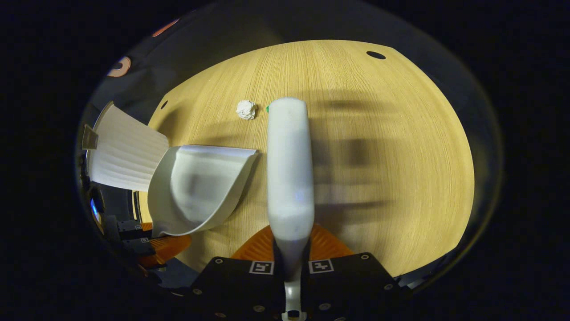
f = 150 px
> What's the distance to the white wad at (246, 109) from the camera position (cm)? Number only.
22.1
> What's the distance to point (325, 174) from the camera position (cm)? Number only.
18.0
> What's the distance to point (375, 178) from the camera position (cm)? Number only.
15.9
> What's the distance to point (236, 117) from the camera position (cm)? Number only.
25.9
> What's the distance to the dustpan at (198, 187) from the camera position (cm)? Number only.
22.7
